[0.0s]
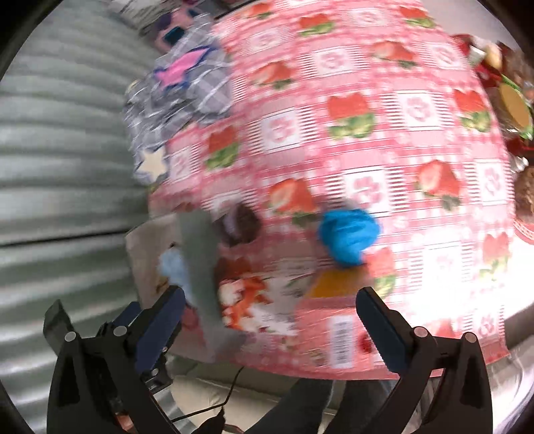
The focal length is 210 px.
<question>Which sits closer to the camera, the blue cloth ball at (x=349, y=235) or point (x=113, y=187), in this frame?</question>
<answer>The blue cloth ball at (x=349, y=235)</answer>
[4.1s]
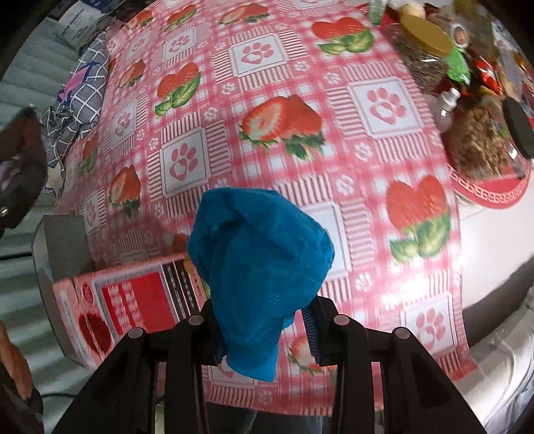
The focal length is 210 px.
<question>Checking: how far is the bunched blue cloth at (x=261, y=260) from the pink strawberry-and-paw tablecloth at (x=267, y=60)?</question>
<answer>Roughly 34.3 centimeters</answer>
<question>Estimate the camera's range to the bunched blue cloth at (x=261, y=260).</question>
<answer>Roughly 7.1 centimeters</answer>
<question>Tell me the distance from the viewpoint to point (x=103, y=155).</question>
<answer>Roughly 35.2 centimeters</answer>
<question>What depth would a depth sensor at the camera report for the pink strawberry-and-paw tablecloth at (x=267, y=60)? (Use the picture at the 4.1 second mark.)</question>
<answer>Roughly 25.8 centimeters</answer>
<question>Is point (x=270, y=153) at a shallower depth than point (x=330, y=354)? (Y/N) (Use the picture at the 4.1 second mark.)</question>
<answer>N</answer>
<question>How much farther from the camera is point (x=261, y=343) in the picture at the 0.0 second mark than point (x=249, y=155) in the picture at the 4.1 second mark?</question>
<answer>9.6 centimeters</answer>
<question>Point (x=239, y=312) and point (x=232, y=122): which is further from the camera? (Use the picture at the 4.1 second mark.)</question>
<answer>Point (x=232, y=122)</answer>
